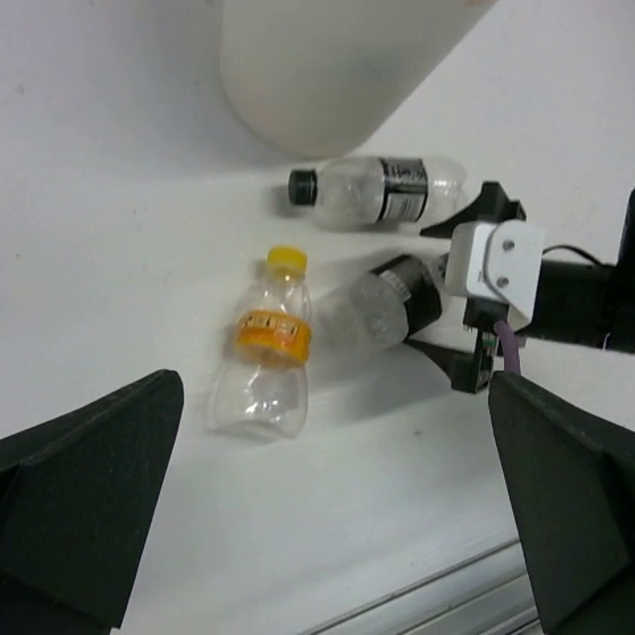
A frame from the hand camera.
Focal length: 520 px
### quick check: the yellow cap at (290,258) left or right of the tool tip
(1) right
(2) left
2

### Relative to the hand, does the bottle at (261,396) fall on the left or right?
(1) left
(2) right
1

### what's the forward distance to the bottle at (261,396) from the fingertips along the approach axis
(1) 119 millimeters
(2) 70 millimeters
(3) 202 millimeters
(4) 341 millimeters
1

